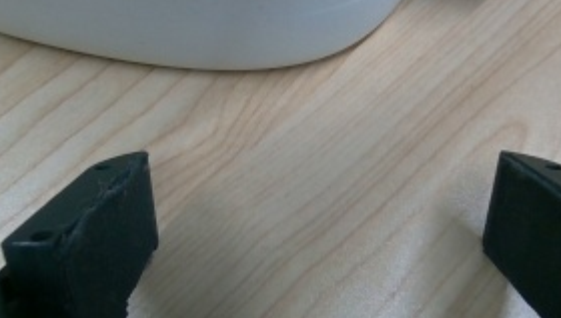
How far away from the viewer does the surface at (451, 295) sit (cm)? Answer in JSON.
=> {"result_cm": 9.5}
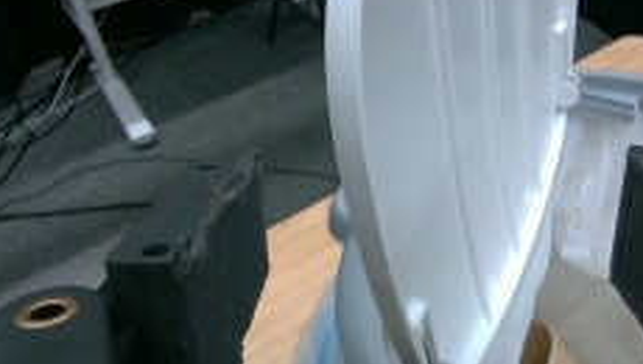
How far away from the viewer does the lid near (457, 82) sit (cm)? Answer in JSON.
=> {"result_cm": 14.3}
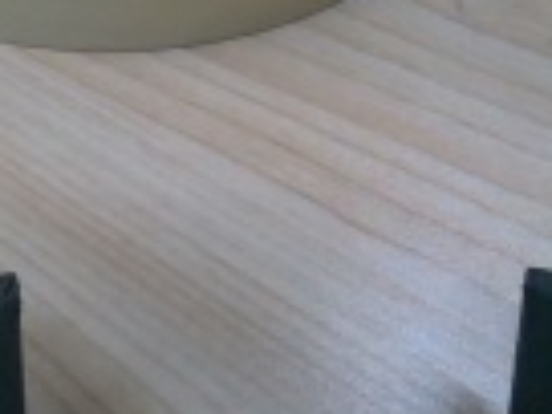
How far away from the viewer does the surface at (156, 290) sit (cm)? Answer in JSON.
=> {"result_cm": 11.8}
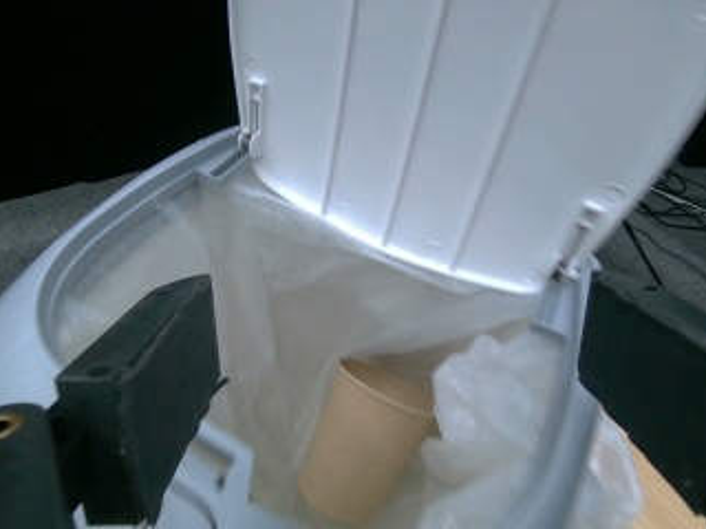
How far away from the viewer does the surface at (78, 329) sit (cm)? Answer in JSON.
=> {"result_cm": 17.5}
